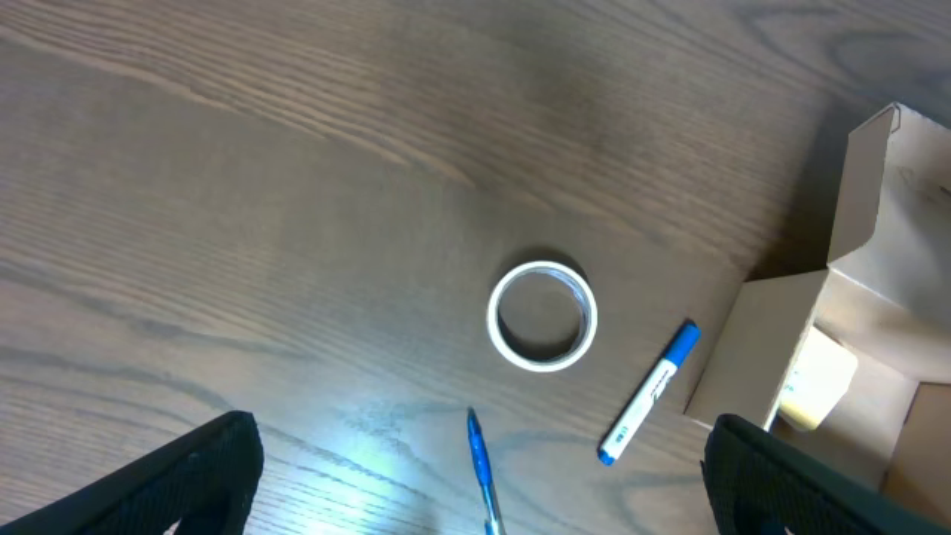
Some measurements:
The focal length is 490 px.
Operator check: the blue pen @ [629, 422] left or right of TCP?
Answer: Right.
Operator check: the white tape roll @ [546, 268] left or right of TCP?
Answer: Right.
How far in front of the tool tip does the blue pen @ [629, 422] sit along the gripper's pointing direction, ignoring sideways offset, in cm?
Answer: About 23.5cm.
How far does the white tape roll @ [546, 268] lie from the point of view of this shot, in cm?
Answer: About 41.0cm.
